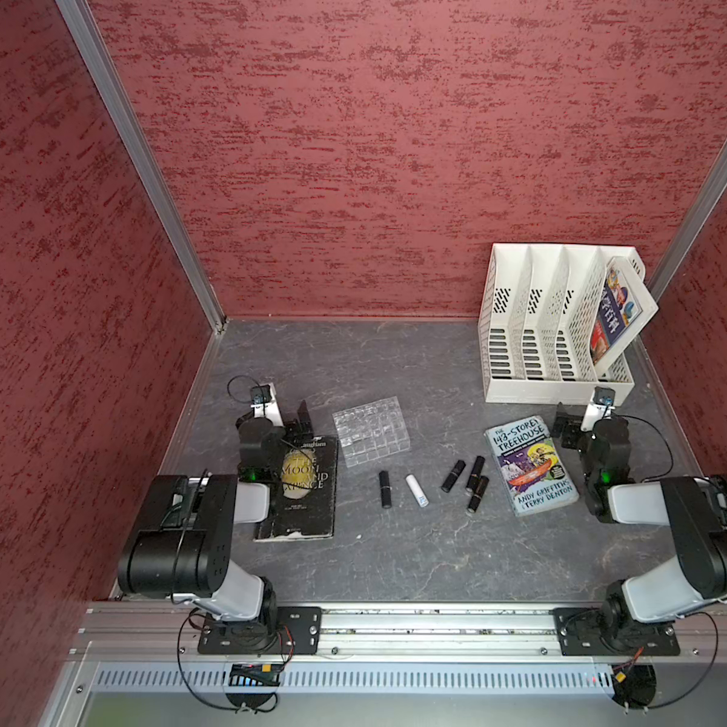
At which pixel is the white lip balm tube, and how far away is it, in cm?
(420, 495), 90.0 cm
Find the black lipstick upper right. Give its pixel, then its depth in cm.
(470, 487), 91.9 cm
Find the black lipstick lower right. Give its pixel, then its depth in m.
(473, 503), 0.891 m
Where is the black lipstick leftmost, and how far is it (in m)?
(385, 490), 0.910 m
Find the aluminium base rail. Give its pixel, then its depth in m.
(713, 633), 0.694 m
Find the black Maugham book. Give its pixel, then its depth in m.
(305, 491), 0.894 m
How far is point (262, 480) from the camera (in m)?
0.74
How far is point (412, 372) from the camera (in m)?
1.12
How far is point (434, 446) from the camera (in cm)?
98.7
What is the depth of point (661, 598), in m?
0.58
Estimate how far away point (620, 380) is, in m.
1.06
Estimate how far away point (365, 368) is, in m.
1.13
